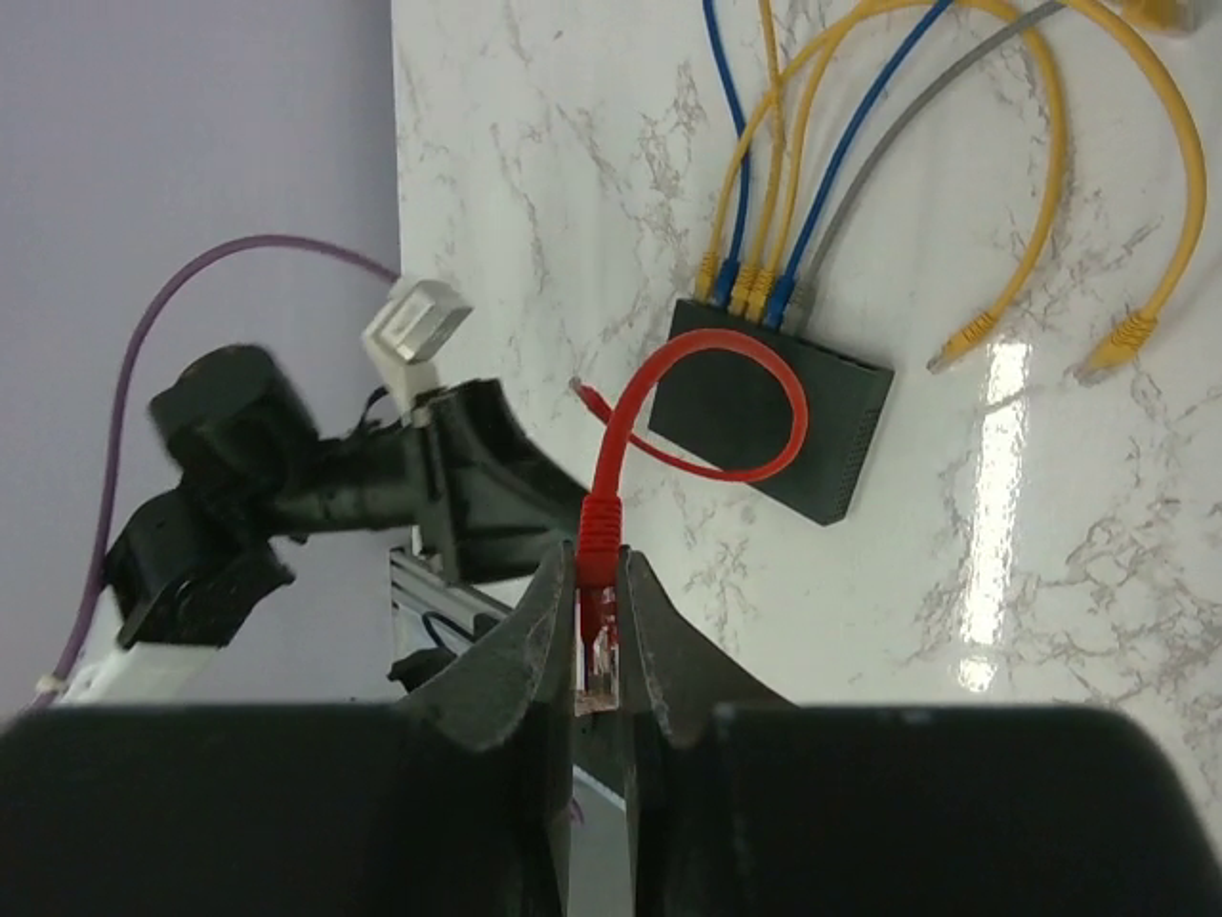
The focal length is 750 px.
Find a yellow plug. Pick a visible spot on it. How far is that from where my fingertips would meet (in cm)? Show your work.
Where the fingertips would meet: at (597, 565), depth ≈ 14.9 cm
Yellow plug: at (1117, 348), depth ≈ 33.8 cm
Forward = object depth − fingertip depth = 33.8 − 14.9 = 18.9 cm
Right of the fingertips ≈ 23.5 cm
Down from the fingertips ≈ -7.2 cm
Total distance = √(forward² + right² + down²) = √(18.9² + 23.5² + (-7.2)²) = 31.0 cm
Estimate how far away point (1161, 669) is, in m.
0.357
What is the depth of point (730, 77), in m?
0.492
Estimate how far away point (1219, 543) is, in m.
0.334
